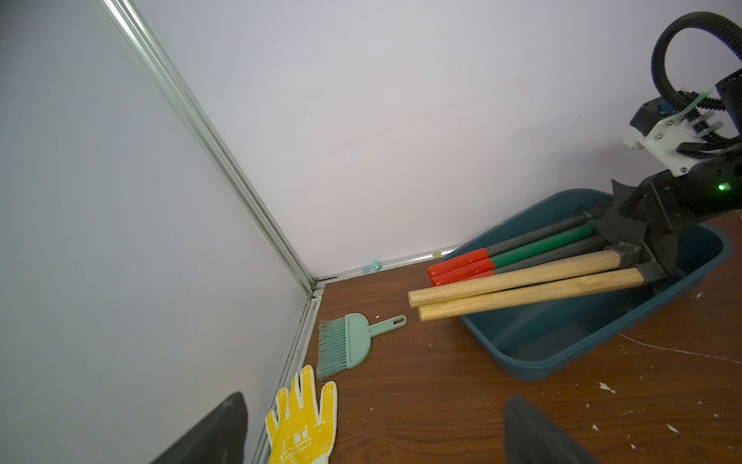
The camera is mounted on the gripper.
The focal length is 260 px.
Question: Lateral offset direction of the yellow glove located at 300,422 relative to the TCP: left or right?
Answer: left

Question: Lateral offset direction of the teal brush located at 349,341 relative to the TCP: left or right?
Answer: left

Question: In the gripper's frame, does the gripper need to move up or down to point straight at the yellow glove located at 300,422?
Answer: down

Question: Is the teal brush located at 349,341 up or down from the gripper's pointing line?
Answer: down

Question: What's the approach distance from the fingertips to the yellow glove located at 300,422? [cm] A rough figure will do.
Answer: 21 cm

